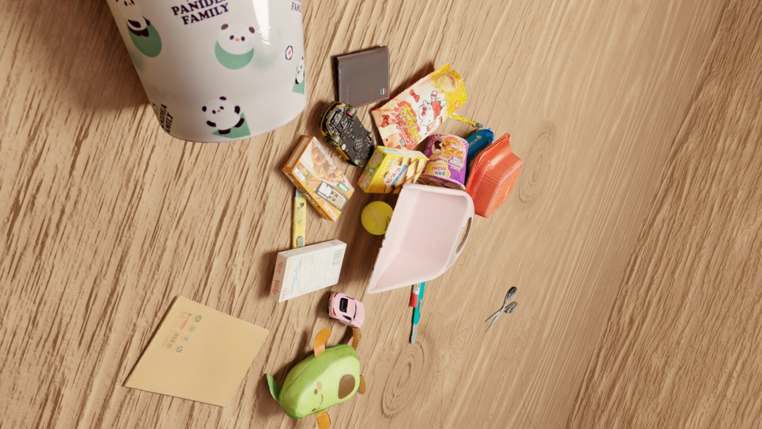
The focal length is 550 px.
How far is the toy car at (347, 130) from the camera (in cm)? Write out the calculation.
Opposite edges: (325, 109), (371, 155)
Actual span ≈ 11.3 cm
Apparent span = √((371 − 325)² + (155 − 109)²) = 65 px
Depth = focal length × actual span / apparent span = 550 × 11.3 / 65 = 95.6 cm
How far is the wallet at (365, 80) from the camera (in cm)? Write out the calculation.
Opposite edges: (361, 50), (361, 106)
Actual span ≈ 9.8 cm
Apparent span = 106 − 50 = 56 px
Depth = focal length × actual span / apparent span = 550 × 9.8 / 56 = 96.2 cm
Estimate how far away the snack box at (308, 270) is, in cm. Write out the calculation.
Opposite edges: (270, 296), (345, 243)
Actual span ≈ 16.3 cm
Apparent span = √((345 − 270)² + (296 − 243)²) = 92 px
Depth = focal length × actual span / apparent span = 550 × 16.3 / 92 = 97.4 cm
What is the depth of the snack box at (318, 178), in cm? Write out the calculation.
Opposite edges: (294, 148), (343, 208)
Actual span ≈ 13.2 cm
Apparent span = √((343 − 294)² + (208 − 148)²) = 77 px
Depth = focal length × actual span / apparent span = 550 × 13.2 / 77 = 94.3 cm
